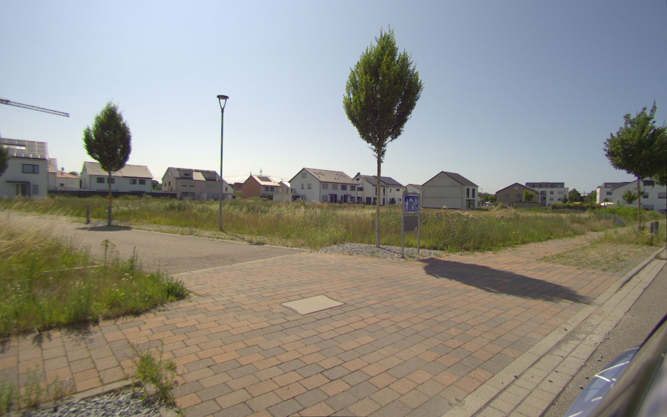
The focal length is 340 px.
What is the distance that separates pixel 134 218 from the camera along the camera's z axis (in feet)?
62.3

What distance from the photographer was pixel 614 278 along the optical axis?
7.05 meters

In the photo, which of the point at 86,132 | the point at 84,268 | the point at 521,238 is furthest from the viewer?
the point at 86,132

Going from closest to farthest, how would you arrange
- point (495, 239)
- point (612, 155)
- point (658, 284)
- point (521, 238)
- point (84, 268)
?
point (84, 268) < point (658, 284) < point (495, 239) < point (521, 238) < point (612, 155)

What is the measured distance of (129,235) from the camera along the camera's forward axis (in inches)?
475

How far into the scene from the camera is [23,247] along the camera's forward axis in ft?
18.1

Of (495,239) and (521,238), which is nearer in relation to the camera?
(495,239)

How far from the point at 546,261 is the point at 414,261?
11.4 feet

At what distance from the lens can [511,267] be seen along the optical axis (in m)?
7.73

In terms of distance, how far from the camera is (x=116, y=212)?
66.1 feet

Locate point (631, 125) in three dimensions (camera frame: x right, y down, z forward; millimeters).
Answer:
(13614, -3405, 15523)

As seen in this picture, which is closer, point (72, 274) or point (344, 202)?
point (72, 274)

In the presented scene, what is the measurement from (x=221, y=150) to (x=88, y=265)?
9.61 meters

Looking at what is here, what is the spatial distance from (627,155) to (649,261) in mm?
8308

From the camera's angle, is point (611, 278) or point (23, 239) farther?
point (611, 278)

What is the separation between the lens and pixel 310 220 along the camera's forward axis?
1392 centimetres

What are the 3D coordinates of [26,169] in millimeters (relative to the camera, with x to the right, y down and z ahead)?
(-43818, -4901, 49971)

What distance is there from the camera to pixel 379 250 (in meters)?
9.33

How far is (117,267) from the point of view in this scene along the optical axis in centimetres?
581

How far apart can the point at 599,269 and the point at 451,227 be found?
3.72 metres

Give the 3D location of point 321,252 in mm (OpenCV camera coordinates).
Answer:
(-198, 1215, 9132)

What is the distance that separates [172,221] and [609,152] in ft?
70.0

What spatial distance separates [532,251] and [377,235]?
4629 mm
